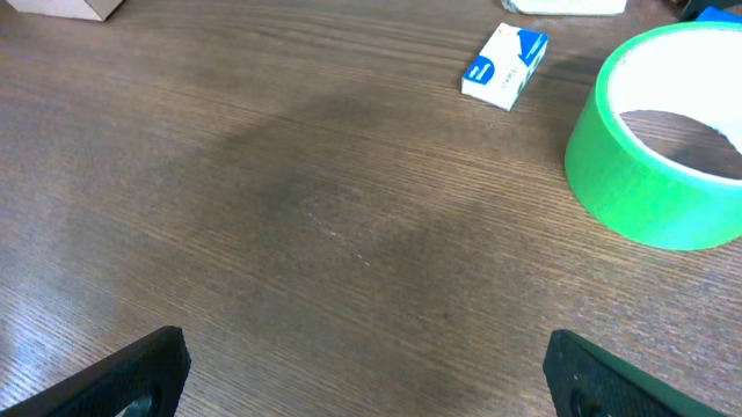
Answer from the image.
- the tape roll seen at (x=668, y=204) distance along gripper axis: 6.5 centimeters
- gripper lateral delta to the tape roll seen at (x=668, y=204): 11.9 centimeters to the right
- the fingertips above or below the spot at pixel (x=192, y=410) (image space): above
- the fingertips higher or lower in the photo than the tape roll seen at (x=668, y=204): lower
